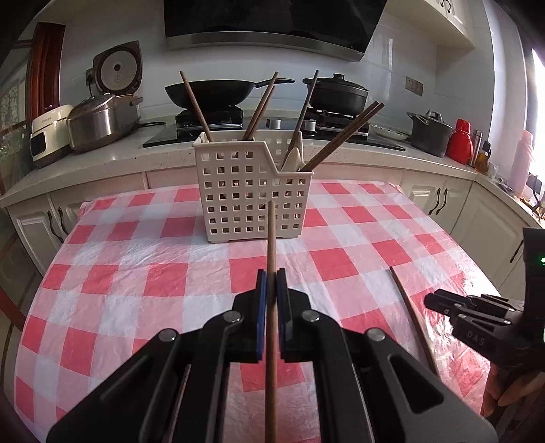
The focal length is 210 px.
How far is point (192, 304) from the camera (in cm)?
21.4
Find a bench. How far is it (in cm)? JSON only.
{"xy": [136, 279], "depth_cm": 22.9}
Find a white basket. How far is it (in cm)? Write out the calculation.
Position in the image: (254, 194)
Endpoints: (199, 187), (310, 181)
Apparent size = sqrt((310 - 199)^2 + (187 - 181)^2) = 111 px
Actual size ≈ 14.1 cm
Distance = focal length * actual size / apparent size = 210 * 14.1 / 111 = 26.7 cm
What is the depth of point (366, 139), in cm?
63.0
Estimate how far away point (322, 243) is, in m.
0.316
